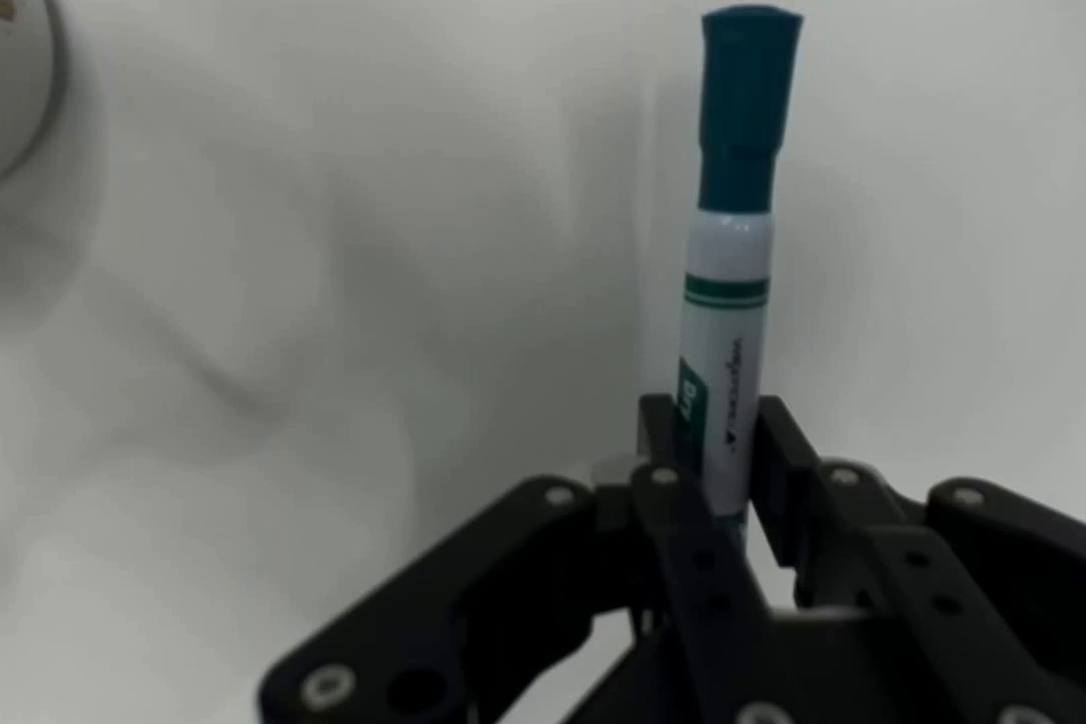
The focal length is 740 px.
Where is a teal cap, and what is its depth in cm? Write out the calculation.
Pixel: (750, 31)
Opposite edges: (702, 108), (786, 110)
Span in pixels = sqrt((786 - 702)^2 + (110 - 108)^2) = 84 px
Real span ≈ 1.5 cm
Distance = focal length * real span / span in pixels = 740 * 1.5 / 84 = 13.2 cm
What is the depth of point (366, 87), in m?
0.177
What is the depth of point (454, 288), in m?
0.193
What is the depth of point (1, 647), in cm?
21.8
